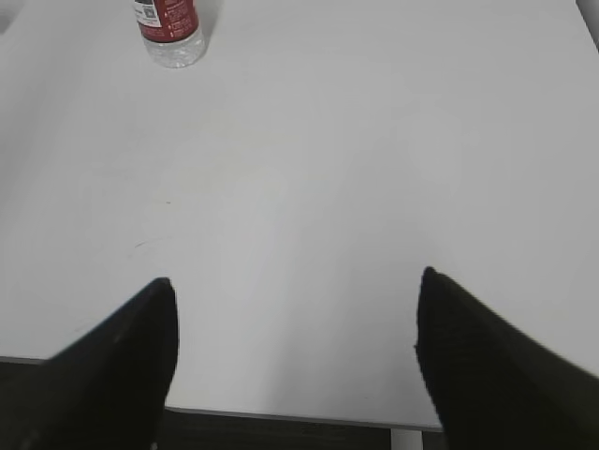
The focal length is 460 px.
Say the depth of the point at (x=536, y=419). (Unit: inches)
Approx. 2.6 inches.
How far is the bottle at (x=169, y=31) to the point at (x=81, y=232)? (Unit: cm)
Approx. 21.9 centimetres.
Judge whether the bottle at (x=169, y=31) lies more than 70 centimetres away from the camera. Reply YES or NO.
NO.
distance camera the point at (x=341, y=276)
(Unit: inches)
Approx. 14.3 inches.
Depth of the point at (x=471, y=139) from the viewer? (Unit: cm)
Approx. 44.2 centimetres.
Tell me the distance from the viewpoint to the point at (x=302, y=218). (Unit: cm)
Approx. 39.4 centimetres.
